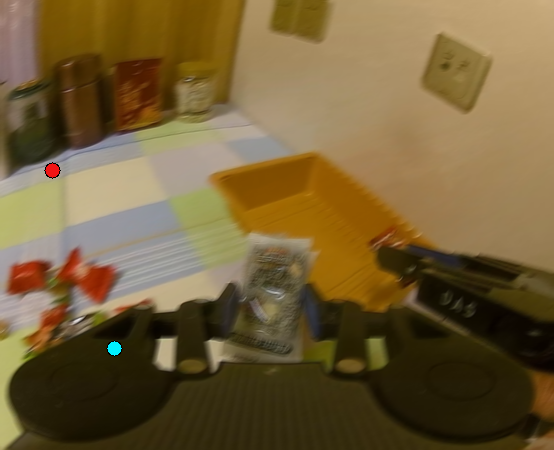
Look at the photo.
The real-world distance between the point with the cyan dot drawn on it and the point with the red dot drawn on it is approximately 0.534 m.
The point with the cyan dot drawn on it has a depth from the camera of 0.060 m.
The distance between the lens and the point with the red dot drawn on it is 0.388 m.
